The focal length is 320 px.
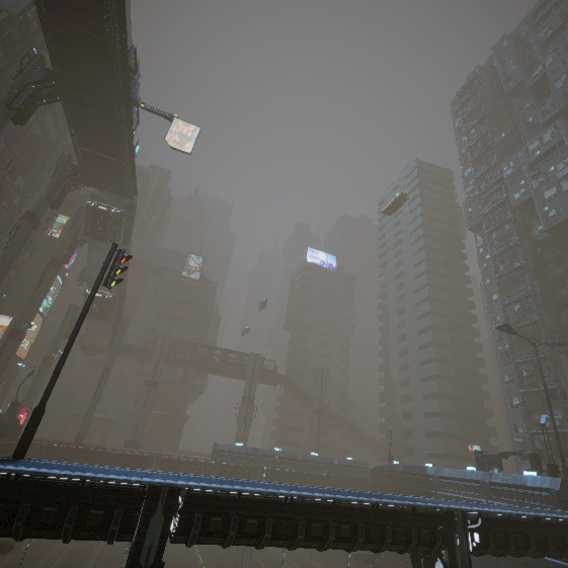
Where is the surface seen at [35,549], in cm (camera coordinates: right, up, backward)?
(-3096, -3332, -4223)

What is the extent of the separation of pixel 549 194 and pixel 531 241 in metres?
6.20

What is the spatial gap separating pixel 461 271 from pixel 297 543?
69.9m

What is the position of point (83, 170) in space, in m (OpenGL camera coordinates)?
(-21.21, 12.05, -35.67)

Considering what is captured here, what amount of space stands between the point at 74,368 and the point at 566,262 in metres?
91.7

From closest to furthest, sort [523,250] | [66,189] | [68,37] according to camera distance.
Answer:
[68,37] < [66,189] < [523,250]

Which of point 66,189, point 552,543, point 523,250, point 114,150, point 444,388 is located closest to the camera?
point 552,543

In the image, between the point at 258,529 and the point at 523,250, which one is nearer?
the point at 258,529

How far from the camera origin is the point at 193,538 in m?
11.5

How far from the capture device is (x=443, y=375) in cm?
5467

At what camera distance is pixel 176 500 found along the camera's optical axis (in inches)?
475

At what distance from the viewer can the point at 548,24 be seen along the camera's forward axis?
51504 mm

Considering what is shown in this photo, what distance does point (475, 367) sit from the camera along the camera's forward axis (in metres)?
59.5

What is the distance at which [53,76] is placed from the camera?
26355 millimetres

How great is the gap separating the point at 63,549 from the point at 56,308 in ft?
168

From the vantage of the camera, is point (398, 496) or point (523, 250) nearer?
point (398, 496)

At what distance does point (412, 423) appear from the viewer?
5646cm

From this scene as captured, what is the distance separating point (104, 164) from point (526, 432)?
189 ft

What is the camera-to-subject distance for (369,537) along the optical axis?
13279mm

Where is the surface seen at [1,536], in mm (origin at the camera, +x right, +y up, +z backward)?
(-8758, -7862, -10541)

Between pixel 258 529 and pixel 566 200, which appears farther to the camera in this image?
pixel 566 200

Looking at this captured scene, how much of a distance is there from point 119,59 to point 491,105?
204 ft

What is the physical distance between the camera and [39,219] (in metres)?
33.3
